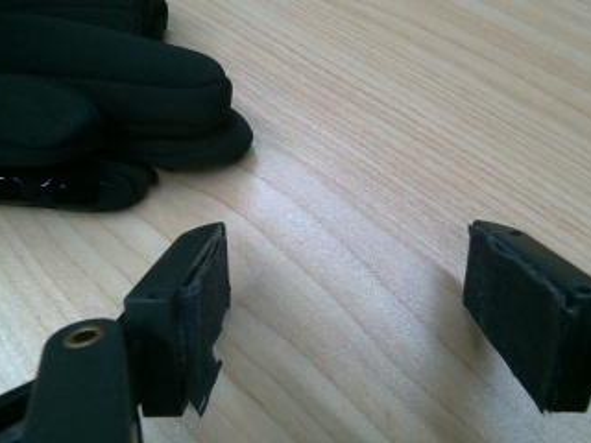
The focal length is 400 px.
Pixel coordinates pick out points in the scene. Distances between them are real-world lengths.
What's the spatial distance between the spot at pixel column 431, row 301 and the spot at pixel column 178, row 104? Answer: 89 millimetres
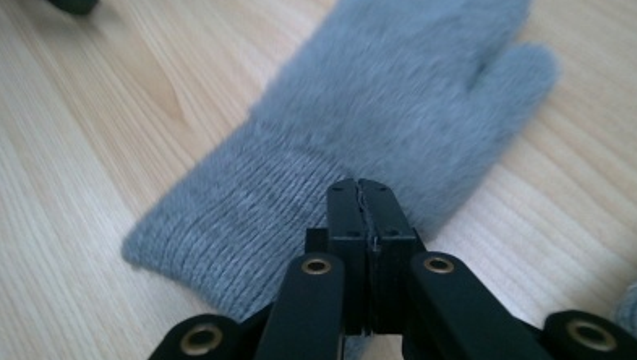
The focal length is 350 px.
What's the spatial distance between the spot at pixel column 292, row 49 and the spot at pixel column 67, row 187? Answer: 120 millimetres
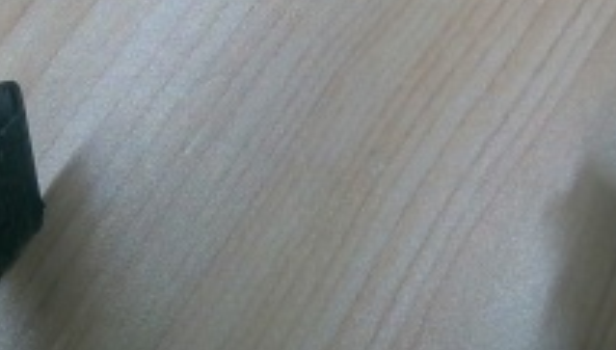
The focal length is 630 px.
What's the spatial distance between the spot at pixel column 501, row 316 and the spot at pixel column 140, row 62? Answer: 69 millimetres
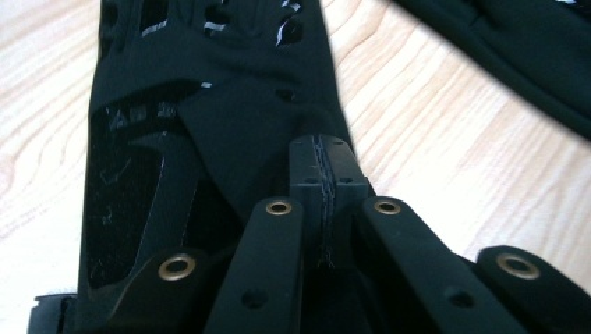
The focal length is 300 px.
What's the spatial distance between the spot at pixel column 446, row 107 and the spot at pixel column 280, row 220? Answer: 112 millimetres
